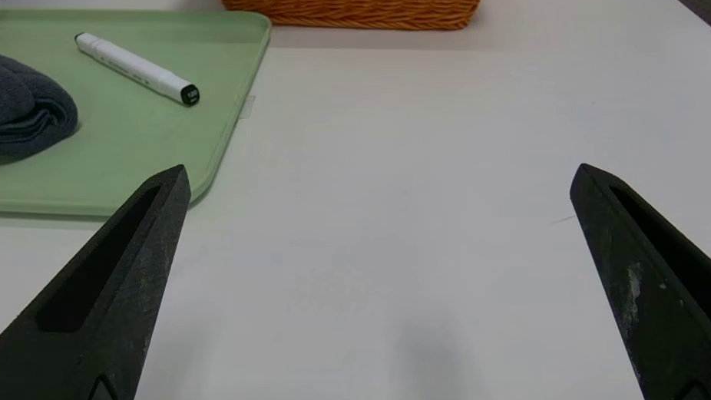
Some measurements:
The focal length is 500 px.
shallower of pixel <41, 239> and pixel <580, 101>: Pixel <41, 239>
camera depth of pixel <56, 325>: 74 mm
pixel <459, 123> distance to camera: 335 mm
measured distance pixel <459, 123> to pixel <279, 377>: 209 mm
